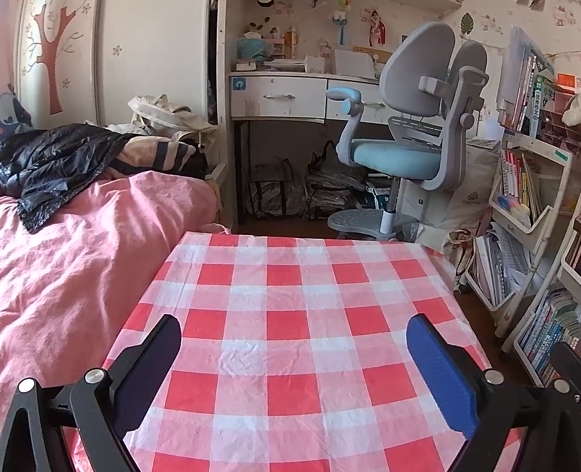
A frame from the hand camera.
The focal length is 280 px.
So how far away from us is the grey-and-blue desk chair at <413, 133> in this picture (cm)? About 74.4 centimeters.
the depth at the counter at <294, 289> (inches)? About 17.0 inches.
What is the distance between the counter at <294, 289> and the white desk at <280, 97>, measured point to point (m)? About 0.935 meters.
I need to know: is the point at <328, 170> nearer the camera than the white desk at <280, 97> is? No.
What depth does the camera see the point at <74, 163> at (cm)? About 59.7 centimeters.
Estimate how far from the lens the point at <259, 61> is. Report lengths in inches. About 42.2 inches.
